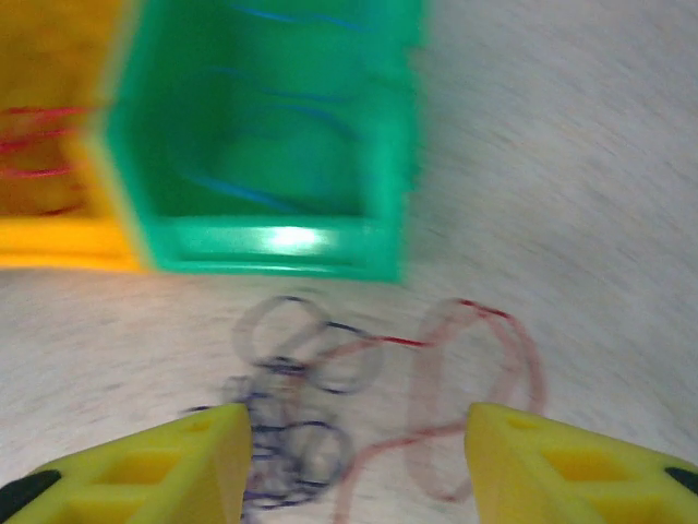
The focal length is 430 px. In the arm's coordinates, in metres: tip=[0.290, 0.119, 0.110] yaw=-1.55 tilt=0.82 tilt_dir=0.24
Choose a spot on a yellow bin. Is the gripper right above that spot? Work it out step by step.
Yellow bin: pixel (59, 206)
Spot straight below the gripper: (410, 419)
Gap right in the picture ≈ -0.211 m
Gap up in the picture ≈ 0.126 m
Picture right, in the arm's axes = (cos(yaw), sin(yaw)) = (cos(-1.55), sin(-1.55)) = (0.021, -1.000)
Picture up, in the arm's axes = (-sin(yaw), cos(yaw)) = (1.000, 0.021)
Move = gap right · picture right + gap up · picture up = -0.211 · (0.021, -1.000) + 0.126 · (1.000, 0.021) = (0.122, 0.214) m
Goal = tip + move = (0.290, 0.119) + (0.122, 0.214) = (0.412, 0.333) m
Distance to move = √(0.122² + 0.214²) = 0.246 m
Lined up (within 0.02 m)? 0.246 ≥ 0.02, so no
